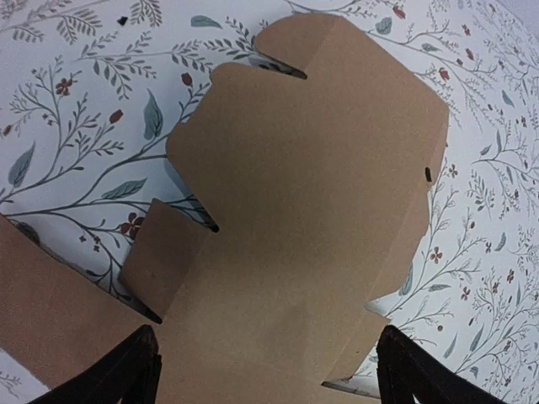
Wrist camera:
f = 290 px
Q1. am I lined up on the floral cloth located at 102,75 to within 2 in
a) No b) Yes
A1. a

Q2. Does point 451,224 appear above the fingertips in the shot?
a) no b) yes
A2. b

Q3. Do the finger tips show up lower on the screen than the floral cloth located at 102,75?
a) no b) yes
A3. b

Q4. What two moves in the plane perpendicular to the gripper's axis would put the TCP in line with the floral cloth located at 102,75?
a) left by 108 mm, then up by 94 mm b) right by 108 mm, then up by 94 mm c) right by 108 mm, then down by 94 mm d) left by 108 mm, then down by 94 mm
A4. a

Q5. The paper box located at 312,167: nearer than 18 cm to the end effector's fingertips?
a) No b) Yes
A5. b

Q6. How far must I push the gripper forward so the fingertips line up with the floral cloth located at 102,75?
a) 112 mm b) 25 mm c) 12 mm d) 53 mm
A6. a

